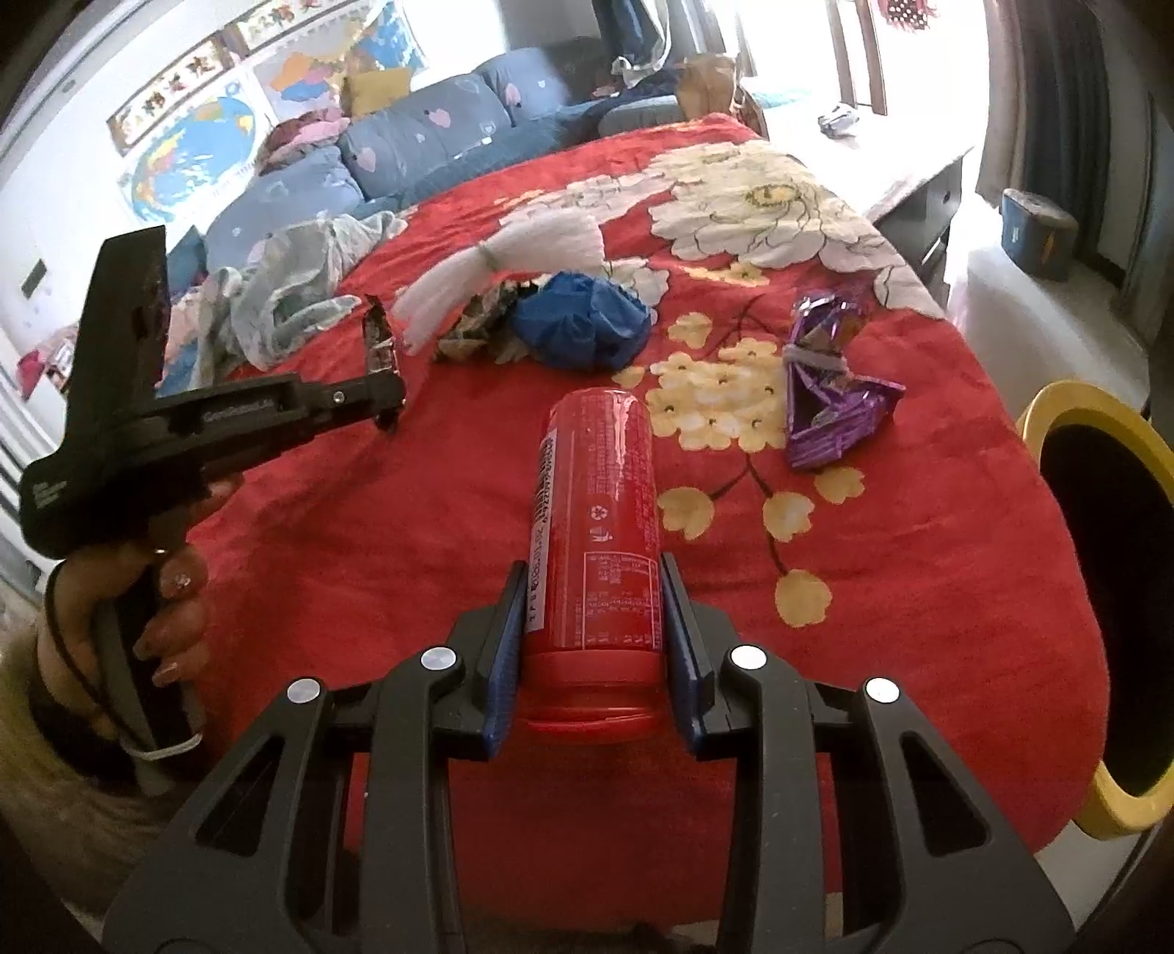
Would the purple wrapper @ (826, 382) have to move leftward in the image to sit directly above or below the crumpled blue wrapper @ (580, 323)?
Yes.
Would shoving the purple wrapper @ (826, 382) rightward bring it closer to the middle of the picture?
No.
